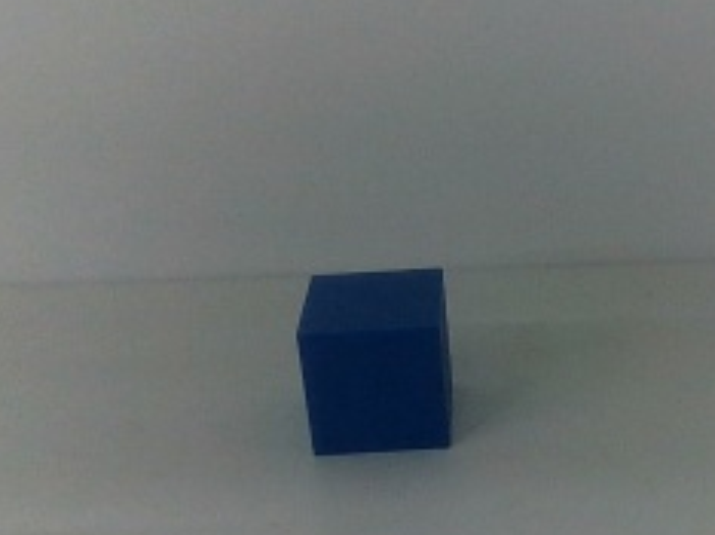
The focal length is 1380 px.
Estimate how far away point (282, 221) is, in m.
0.664
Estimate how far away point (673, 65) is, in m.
0.625
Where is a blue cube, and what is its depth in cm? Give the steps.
Position in the image: (374, 362)
Opposite edges: (369, 272), (381, 452)
Apparent size = sqrt((381 - 369)**2 + (452 - 272)**2) = 180 px
Real size ~ 6.8 cm
Depth = focal length * real size / apparent size = 1380 * 6.8 / 180 = 52.1 cm
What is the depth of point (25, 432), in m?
0.532
